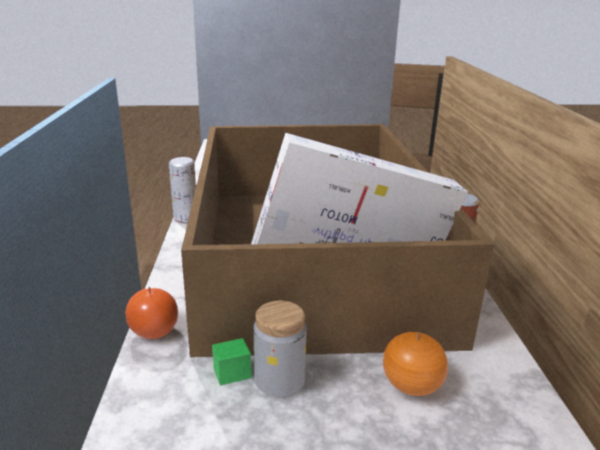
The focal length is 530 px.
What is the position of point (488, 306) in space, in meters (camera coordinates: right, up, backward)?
(0.302, -0.131, -0.872)

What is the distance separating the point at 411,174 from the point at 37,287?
78.9 centimetres

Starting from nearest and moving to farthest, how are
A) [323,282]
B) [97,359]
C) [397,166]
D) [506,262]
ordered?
[323,282] → [397,166] → [506,262] → [97,359]

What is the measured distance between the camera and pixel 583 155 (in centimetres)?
94.2

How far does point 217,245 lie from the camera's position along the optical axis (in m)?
0.672

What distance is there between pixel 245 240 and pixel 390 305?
0.409m

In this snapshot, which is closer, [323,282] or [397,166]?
[323,282]

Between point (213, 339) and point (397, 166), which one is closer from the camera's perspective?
point (213, 339)

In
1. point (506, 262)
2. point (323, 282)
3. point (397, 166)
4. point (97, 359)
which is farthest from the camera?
point (97, 359)

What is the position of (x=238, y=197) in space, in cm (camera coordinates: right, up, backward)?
(-14.6, 6.5, -125.2)

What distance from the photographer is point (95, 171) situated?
1.425 meters

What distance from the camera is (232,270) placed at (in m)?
0.678

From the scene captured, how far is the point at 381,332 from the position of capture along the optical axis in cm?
74.2

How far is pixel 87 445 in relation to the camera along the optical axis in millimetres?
588

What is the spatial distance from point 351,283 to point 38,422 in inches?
31.06

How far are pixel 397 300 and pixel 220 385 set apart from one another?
0.852 feet

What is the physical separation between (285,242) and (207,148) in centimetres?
35.7

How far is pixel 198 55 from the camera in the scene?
1.585 m

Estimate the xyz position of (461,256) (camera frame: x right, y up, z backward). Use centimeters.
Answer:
(20.8, -4.1, -70.0)

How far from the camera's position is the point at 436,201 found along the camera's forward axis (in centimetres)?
78.1

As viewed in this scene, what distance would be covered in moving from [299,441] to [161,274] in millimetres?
437

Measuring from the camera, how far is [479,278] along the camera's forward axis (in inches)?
28.21
